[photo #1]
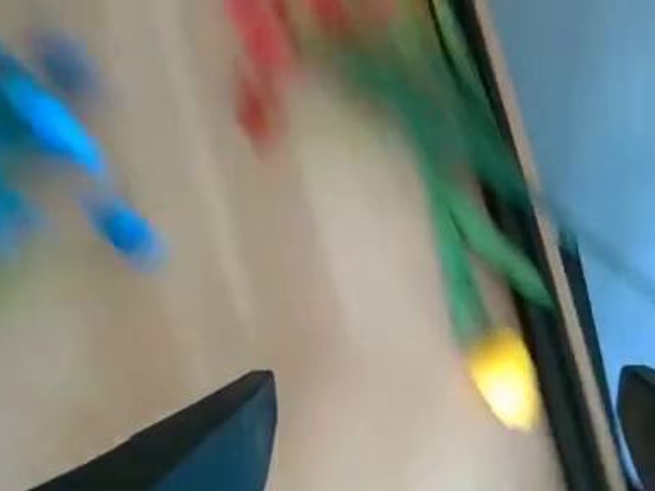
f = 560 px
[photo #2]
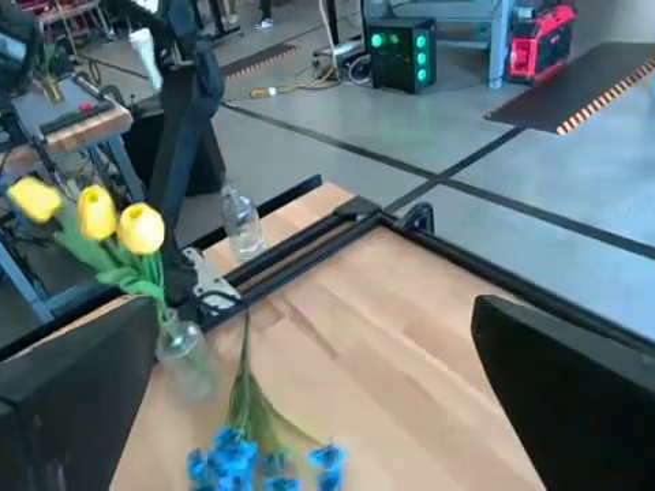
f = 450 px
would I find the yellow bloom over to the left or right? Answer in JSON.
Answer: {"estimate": "left"}
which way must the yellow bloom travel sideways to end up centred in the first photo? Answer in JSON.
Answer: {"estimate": "left"}
